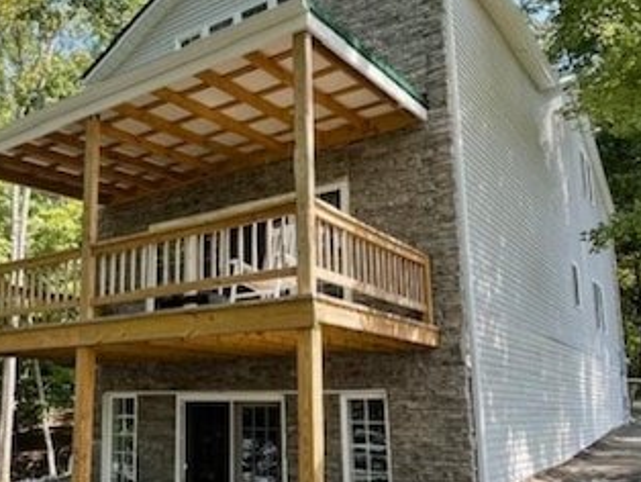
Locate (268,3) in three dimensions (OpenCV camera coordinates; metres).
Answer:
(-0.96, -3.96, 11.38)

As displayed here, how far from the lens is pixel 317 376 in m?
5.79

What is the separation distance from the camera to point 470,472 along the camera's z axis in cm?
801

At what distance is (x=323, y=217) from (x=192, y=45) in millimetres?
2261

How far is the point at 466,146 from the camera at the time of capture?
31.6 ft

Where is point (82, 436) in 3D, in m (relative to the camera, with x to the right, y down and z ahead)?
(-2.67, 2.19, 6.89)

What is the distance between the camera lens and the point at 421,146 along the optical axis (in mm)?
9162

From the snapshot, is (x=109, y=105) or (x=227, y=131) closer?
(x=109, y=105)

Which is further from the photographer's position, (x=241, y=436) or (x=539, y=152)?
(x=539, y=152)

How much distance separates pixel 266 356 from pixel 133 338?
9.82 feet

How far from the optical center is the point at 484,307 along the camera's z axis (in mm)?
9259

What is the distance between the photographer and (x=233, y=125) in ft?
28.8

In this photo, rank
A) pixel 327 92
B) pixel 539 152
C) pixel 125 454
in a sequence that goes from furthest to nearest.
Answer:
pixel 539 152
pixel 125 454
pixel 327 92

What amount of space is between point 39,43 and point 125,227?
418 inches

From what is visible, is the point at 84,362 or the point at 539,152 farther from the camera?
the point at 539,152

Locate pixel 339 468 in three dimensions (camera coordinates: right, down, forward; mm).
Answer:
(219, 3029, 8710)

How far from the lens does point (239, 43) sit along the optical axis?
6.60m

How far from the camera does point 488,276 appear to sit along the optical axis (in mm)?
9666

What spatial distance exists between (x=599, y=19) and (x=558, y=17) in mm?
938

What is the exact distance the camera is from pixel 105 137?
355 inches

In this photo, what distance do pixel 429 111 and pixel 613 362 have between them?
1419 cm

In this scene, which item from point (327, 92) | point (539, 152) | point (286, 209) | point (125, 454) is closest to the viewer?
point (286, 209)

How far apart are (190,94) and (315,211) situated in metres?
2.70
